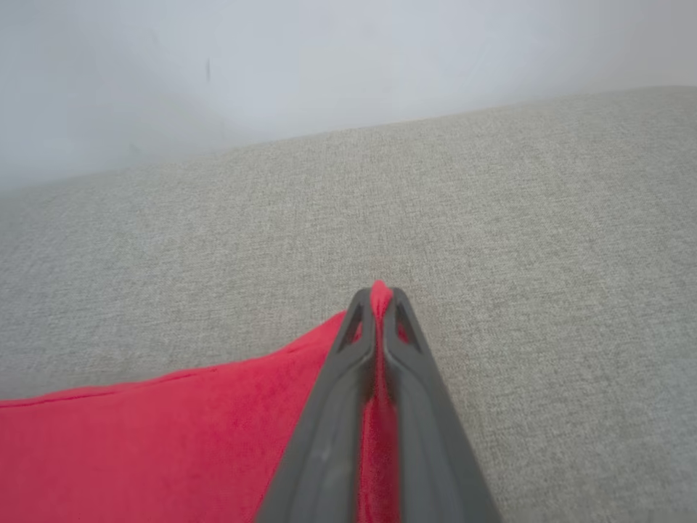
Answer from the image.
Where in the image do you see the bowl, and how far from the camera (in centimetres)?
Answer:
I don't see any bowl in this image.
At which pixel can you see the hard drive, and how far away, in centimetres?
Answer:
I can't spot any hard drive.
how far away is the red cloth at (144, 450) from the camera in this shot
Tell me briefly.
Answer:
About 11.9 centimeters from the camera.
